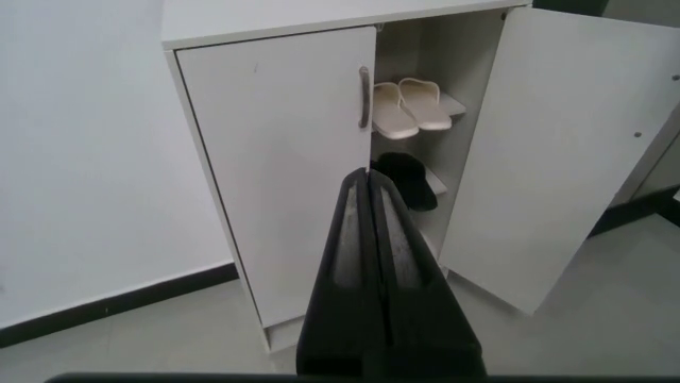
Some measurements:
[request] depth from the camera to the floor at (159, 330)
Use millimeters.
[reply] Its depth is about 962 millimeters.
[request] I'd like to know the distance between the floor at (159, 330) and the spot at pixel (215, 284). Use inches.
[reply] Around 7.2 inches.
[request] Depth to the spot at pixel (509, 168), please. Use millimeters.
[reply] I'd say 676 millimeters.
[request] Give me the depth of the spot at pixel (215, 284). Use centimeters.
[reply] It's 105.0 centimeters away.
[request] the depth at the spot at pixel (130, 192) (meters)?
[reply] Its depth is about 0.795 meters.
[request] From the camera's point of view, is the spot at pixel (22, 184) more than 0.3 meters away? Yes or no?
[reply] Yes.
